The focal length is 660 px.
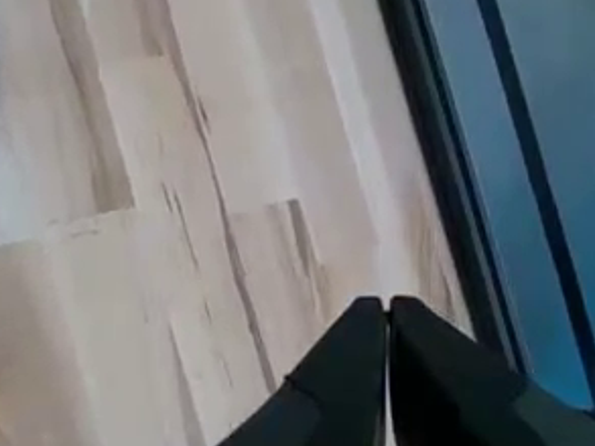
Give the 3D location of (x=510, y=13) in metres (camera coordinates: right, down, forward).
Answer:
(0.615, -0.606, 1.850)

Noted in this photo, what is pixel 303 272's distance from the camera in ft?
1.159

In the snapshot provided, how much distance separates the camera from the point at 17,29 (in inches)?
11.77

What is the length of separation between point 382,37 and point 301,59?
0.216 ft

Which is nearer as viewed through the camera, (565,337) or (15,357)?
(15,357)

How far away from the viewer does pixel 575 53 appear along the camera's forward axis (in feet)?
6.435

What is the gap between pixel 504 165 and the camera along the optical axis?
173.4cm

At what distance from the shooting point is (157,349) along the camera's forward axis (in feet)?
1.003

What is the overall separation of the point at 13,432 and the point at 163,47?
0.630 feet

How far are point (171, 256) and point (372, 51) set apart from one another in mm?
185

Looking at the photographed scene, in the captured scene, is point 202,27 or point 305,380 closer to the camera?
point 305,380

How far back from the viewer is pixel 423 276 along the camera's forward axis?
396mm

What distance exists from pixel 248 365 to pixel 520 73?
170.6 cm

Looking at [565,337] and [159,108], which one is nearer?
[159,108]

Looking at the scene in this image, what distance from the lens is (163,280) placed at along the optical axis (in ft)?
1.027

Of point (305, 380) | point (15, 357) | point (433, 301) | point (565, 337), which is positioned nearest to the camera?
point (305, 380)

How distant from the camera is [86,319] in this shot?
292 mm

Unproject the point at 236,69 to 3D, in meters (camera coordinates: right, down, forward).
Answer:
(-0.032, -0.083, 0.353)

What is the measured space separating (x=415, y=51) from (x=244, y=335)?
0.680 feet

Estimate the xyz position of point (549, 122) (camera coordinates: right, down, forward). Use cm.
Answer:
(72.8, -29.0, 185.2)

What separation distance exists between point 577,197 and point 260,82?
1.710m

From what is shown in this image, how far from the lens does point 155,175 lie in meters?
0.320

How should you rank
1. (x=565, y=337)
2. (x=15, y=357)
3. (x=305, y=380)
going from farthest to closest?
(x=565, y=337) → (x=15, y=357) → (x=305, y=380)
